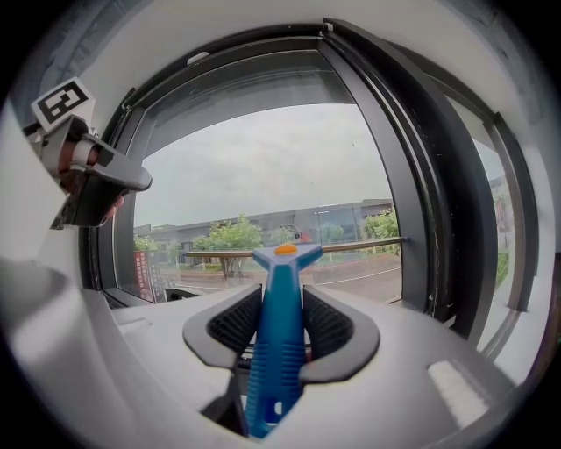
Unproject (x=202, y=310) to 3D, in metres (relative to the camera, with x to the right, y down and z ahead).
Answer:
(-0.039, 0.043, 0.052)

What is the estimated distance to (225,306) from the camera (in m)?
0.06

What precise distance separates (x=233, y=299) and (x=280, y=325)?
0.04m

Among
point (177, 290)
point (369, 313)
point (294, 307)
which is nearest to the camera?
point (369, 313)

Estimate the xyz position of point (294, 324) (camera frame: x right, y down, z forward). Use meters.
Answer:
(0.008, 0.070, 0.076)

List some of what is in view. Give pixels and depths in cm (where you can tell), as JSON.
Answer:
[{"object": "handle", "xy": [279, 324], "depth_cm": 7.4}, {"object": "blade", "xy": [351, 245]}]

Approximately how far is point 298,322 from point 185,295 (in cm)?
17.4

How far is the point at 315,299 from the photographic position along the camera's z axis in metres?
0.08

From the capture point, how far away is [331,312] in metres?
0.06

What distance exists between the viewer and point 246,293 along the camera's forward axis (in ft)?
0.26

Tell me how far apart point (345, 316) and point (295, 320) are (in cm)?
4.0

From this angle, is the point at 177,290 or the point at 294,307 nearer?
the point at 294,307

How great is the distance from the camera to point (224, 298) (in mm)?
67

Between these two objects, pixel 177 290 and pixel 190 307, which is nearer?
pixel 190 307

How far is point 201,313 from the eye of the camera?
49mm

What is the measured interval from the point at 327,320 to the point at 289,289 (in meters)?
0.04

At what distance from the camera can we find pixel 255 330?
8.3 cm

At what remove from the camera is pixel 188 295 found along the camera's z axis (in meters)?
0.15
